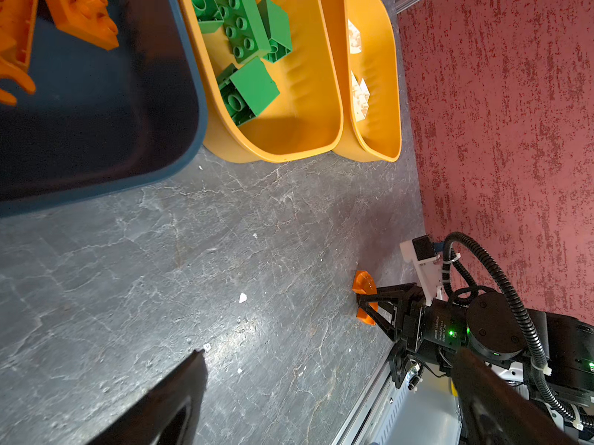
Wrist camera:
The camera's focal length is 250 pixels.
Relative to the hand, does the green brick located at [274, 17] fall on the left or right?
Left

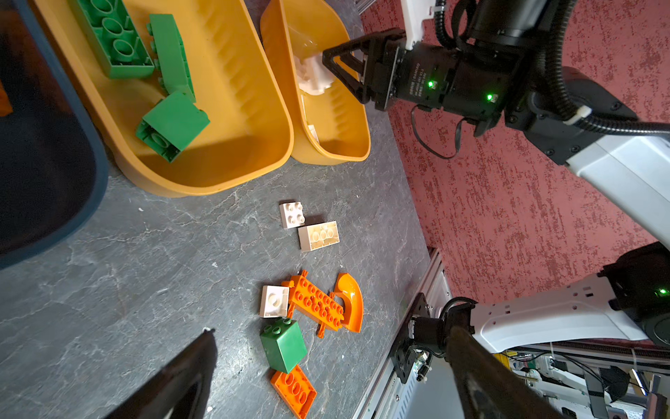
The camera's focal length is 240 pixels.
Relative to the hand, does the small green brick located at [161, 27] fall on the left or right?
Left

